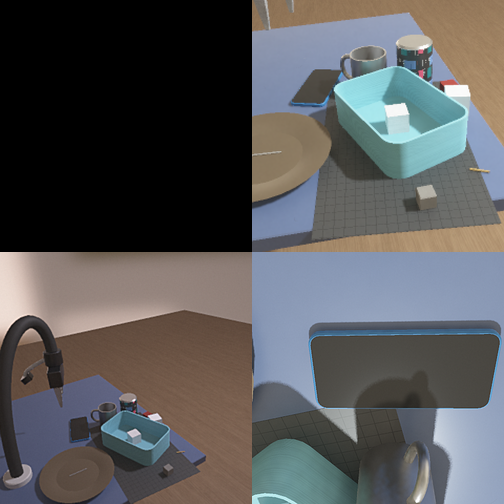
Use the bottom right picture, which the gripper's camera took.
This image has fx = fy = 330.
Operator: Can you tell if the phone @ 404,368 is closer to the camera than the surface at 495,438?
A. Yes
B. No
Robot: A.
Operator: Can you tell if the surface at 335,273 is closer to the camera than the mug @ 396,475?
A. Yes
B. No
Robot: A.
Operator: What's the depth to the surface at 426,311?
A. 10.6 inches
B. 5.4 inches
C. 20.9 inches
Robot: A.
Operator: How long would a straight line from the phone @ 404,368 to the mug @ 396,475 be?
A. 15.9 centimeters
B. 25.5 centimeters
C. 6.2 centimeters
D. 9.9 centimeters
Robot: D.
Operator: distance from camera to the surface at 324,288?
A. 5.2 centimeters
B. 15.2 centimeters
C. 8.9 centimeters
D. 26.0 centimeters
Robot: D.
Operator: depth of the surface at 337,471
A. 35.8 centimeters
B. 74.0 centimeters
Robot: A.
